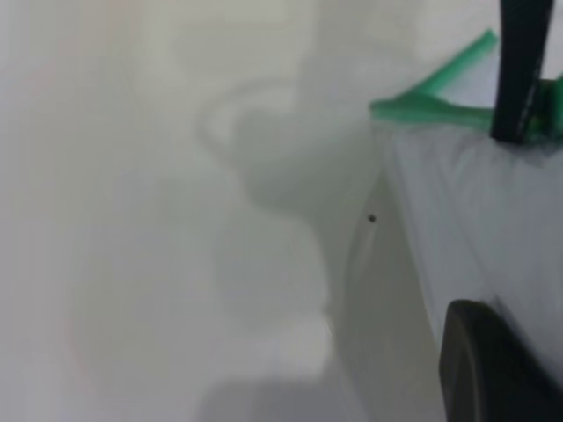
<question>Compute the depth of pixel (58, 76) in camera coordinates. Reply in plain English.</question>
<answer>Depth: 33.4 centimetres.</answer>
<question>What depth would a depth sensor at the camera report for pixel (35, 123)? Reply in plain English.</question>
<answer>Pixel (35, 123) sits about 32.5 centimetres away.</answer>
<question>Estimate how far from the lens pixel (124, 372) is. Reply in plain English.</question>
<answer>It's about 28.5 centimetres away.</answer>
